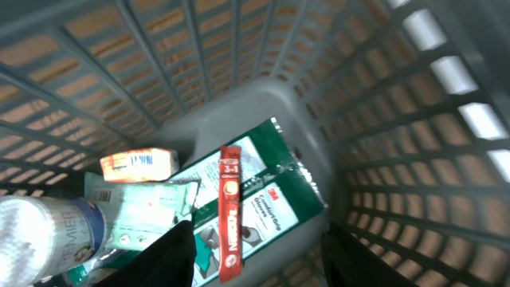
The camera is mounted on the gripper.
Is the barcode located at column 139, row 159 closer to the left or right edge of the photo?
Left

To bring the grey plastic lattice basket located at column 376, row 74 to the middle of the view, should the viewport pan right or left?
Right

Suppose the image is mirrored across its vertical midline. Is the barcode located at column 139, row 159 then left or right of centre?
Right

